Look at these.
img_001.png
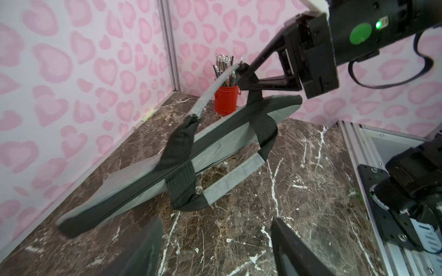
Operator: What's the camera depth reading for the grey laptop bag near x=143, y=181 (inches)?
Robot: Roughly 7.0 in
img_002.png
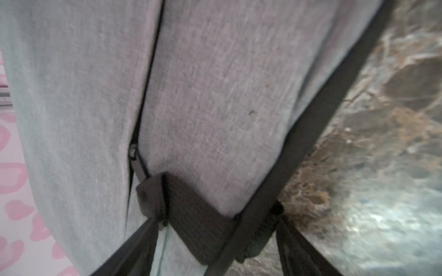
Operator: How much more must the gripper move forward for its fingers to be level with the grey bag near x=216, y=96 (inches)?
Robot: Roughly 0.5 in
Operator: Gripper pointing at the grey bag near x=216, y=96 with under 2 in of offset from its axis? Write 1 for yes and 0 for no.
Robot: 0
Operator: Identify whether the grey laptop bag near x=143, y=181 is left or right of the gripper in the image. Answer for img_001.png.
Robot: Left
